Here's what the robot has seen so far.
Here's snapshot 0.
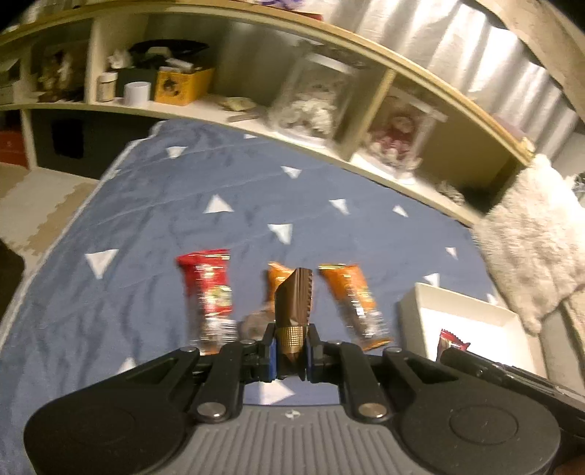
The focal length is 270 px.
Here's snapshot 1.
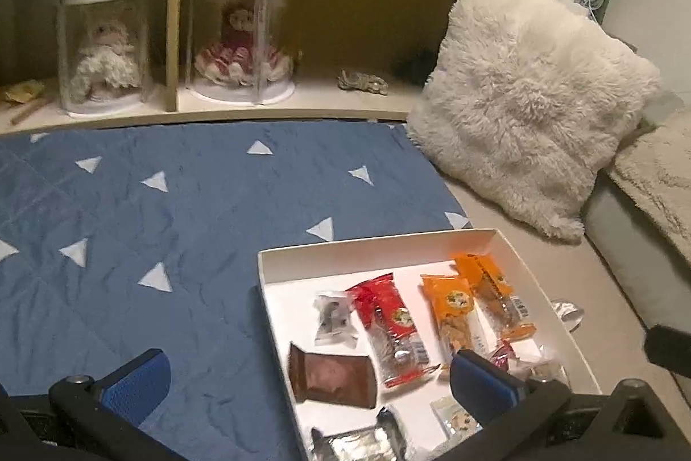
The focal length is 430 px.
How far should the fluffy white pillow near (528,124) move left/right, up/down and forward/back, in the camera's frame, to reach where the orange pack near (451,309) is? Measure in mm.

left 177; down 258; back 117

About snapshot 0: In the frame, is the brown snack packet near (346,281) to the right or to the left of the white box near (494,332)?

left

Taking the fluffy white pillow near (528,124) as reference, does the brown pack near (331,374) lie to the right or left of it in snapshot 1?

left

